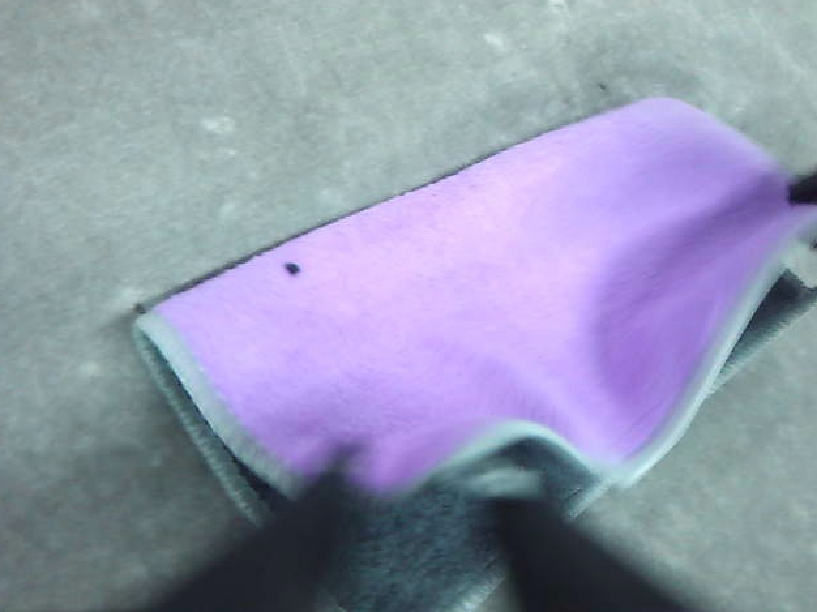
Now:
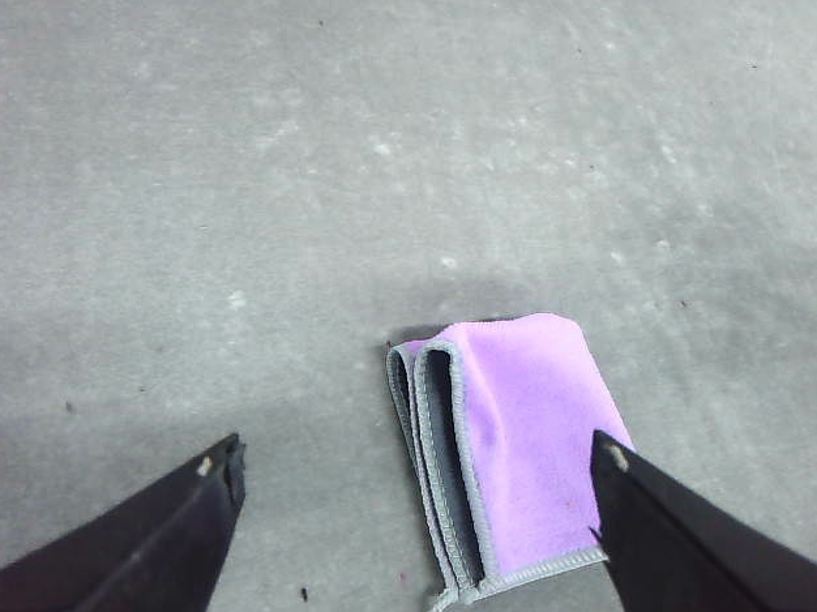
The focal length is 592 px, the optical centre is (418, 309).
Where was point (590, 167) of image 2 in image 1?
out of view
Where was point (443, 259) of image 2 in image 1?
[204, 121]
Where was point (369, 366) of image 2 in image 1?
[111, 362]
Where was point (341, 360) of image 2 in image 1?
[49, 373]
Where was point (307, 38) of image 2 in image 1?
out of view
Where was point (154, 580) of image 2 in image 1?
on the gripper
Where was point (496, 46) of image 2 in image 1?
out of view
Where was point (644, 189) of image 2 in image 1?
out of view
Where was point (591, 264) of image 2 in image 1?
[459, 62]
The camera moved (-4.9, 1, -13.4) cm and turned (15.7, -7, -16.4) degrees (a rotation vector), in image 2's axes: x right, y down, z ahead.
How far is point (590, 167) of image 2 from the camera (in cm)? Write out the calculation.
Match in image 1: out of view, so can't triangulate
Depth by eye: about 44.5 cm
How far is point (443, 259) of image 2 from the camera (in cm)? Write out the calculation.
Match in image 1: (204, 121)
Lens distortion: small
Without the rotation = (204, 121) rotated by (-15.7, 7, 16.4) degrees = (325, 253)
Parallax in x = 325 - 443 = -118 px
Pixels from centre = 325 - 418 = -93 px
Depth = (focal length * move right - pixels from centre * move ahead) / parallax = (592 * (-4.9) - (-93) * (-13.4)) / (-118) = (-2900.8 - 1246.2) / (-118) = -4147 / (-118) = 35.1 cm
